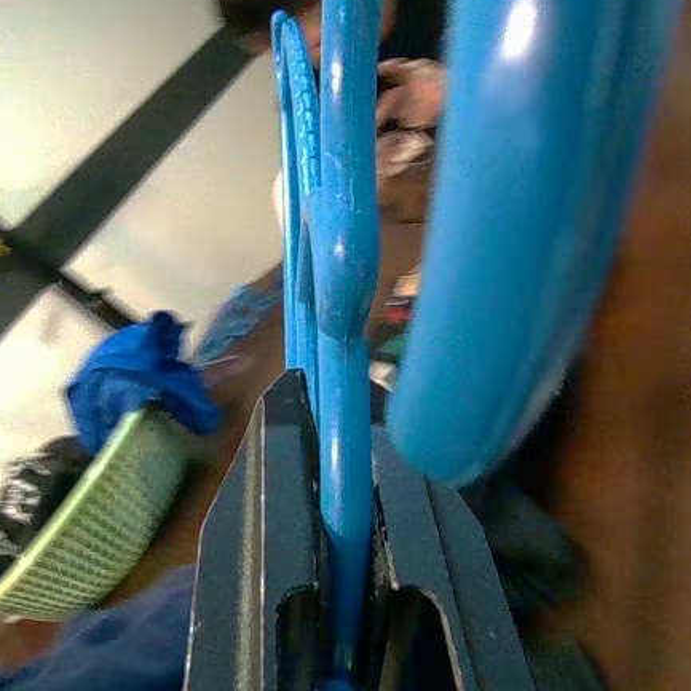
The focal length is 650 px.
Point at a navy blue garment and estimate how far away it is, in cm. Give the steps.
Pixel: (134, 371)
Edges: (75, 420), (192, 368)
Apparent size = √((192 - 75)² + (420 - 368)²) = 128 px
Physical size ≈ 13.2 cm
Distance = focal length · physical size / apparent size = 650 · 13.2 / 128 = 67.0 cm
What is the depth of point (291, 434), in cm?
8.2
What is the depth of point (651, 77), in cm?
4.3
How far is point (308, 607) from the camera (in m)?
0.065
